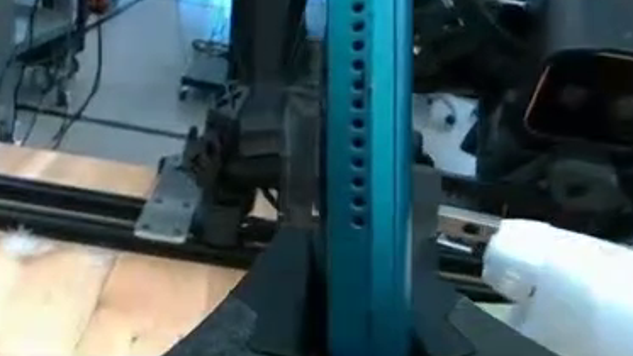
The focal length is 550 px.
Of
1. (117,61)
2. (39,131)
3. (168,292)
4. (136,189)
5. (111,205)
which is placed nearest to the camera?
(168,292)

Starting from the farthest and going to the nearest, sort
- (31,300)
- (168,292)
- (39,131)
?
(39,131), (168,292), (31,300)

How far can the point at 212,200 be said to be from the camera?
53.4cm

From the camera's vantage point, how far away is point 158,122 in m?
2.87

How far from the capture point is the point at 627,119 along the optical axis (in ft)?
0.72

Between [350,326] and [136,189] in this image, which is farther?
[136,189]

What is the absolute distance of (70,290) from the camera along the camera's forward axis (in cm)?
47.5

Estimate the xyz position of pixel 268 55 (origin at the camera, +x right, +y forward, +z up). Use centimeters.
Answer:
(-4.3, 48.2, 10.9)

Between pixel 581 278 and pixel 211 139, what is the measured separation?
0.41 meters

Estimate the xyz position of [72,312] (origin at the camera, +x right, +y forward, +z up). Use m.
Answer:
(-0.206, 0.453, -0.114)

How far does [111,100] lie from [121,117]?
0.805 feet

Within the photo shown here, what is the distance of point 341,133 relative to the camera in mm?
69

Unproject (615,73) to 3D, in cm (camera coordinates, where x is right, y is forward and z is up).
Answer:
(10.9, 20.7, 3.9)

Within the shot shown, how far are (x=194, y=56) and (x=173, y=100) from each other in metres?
0.75

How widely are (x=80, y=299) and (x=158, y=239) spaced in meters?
0.10

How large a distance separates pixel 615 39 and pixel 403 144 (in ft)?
0.56

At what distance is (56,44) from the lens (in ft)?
9.92

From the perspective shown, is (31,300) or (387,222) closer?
(387,222)

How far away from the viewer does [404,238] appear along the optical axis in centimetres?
6.9

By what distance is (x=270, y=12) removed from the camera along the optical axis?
1.543 ft

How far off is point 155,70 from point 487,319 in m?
3.73

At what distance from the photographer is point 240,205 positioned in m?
0.54

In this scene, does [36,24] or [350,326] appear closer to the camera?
[350,326]
